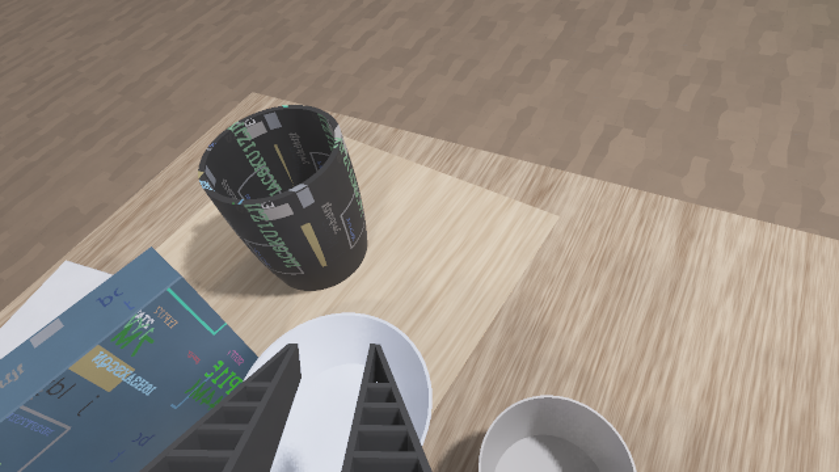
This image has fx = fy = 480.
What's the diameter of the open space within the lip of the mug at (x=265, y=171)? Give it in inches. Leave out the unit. 3.4
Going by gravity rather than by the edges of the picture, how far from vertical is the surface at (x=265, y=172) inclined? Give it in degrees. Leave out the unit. 3
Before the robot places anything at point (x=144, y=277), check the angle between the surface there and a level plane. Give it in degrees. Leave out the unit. 0
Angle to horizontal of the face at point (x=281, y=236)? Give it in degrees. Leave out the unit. 88
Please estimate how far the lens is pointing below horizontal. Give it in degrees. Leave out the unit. 50
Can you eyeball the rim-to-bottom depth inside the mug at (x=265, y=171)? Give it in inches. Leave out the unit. 4.0
